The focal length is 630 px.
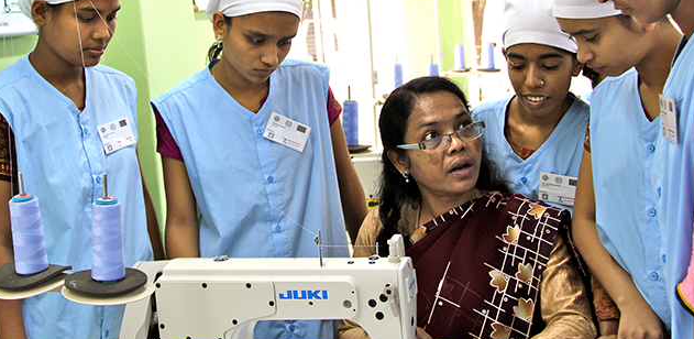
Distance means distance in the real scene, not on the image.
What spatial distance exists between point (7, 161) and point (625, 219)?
1.45 m

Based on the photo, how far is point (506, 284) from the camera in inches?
62.1

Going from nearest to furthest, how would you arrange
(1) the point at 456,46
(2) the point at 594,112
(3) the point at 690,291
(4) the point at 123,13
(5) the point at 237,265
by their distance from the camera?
(3) the point at 690,291 < (5) the point at 237,265 < (2) the point at 594,112 < (4) the point at 123,13 < (1) the point at 456,46

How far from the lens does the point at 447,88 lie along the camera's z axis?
6.00 ft

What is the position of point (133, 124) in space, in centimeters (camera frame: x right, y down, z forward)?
(-64, -13, 191)

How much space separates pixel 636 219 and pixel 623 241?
6cm

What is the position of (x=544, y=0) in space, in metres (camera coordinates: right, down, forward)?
(0.61, -0.52, 1.91)

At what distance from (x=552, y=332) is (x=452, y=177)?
0.51 m

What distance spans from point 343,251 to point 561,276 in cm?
67

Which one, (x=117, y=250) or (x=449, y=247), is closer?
(x=117, y=250)

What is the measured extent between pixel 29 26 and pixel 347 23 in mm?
3750

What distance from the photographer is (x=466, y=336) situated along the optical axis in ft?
5.13

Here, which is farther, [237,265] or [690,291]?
[237,265]

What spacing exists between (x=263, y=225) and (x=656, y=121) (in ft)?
3.38

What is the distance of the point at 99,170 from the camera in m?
1.71

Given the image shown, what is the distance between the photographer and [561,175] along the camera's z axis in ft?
5.94

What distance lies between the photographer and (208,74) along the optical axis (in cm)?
178

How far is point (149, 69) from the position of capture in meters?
2.40

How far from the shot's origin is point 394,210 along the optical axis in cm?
187

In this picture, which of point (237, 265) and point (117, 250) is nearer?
point (117, 250)

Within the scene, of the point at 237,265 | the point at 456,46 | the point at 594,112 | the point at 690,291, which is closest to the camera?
the point at 690,291

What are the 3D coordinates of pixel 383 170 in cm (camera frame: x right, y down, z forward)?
(11, 0, 197)

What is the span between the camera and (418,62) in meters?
6.30
